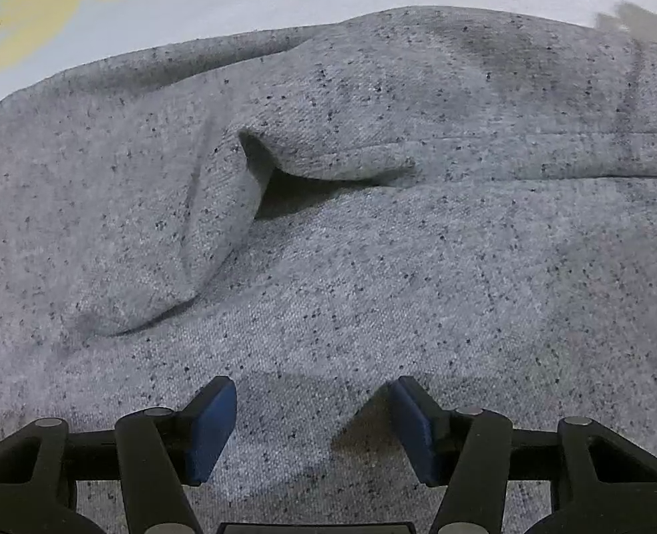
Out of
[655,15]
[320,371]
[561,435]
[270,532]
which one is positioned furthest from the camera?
[655,15]

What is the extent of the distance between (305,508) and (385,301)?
0.07 meters

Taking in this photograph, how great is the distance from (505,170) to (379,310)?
0.256 feet

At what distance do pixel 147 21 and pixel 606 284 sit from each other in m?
0.35

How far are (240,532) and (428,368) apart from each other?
0.318ft

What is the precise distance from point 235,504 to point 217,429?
0.113 ft

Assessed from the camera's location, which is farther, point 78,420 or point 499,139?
point 499,139

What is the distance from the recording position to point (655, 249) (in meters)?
0.16

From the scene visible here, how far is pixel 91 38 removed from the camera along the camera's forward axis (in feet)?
1.10

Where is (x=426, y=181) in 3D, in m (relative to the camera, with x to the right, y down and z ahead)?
(0.037, -0.032, 0.182)

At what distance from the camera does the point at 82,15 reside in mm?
369

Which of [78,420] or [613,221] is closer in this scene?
[78,420]

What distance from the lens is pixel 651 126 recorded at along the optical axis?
170mm

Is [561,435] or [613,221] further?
[613,221]

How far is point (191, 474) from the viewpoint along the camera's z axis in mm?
97

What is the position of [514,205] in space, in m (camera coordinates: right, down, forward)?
(0.071, -0.023, 0.179)

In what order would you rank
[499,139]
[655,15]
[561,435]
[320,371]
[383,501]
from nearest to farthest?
[561,435] < [383,501] < [320,371] < [499,139] < [655,15]

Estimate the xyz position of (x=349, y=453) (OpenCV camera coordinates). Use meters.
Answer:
(0.006, 0.055, 0.140)

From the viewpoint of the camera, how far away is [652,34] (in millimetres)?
263

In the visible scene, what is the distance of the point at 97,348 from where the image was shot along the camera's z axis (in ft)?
0.53

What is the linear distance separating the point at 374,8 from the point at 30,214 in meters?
0.24

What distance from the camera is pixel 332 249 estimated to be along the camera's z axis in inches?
6.77

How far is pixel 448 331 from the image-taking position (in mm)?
154
